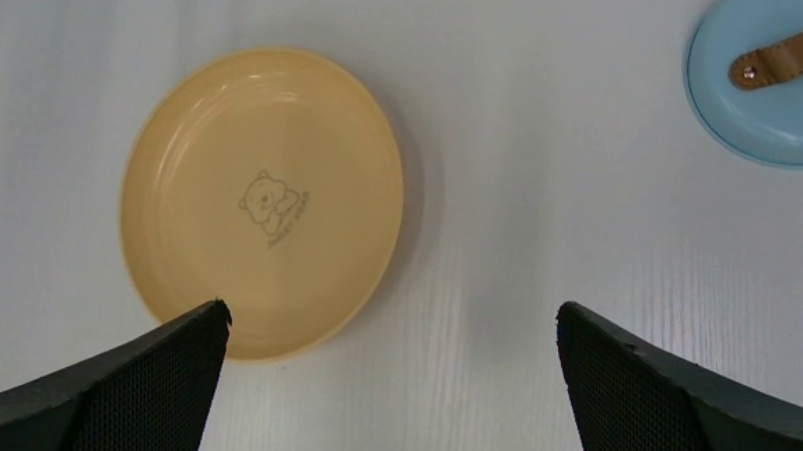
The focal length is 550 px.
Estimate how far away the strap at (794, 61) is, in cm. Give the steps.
True size ~ 1.9 cm
Edges: (786, 39), (800, 76)
Size in the image = sqrt((800 - 786)**2 + (76 - 39)**2) = 40 px
Distance = focal length * true size / size in the image = 550 * 1.9 / 40 = 26.1 cm
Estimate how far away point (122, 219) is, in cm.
36.6
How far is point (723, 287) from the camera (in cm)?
28.6
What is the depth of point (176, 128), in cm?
37.5
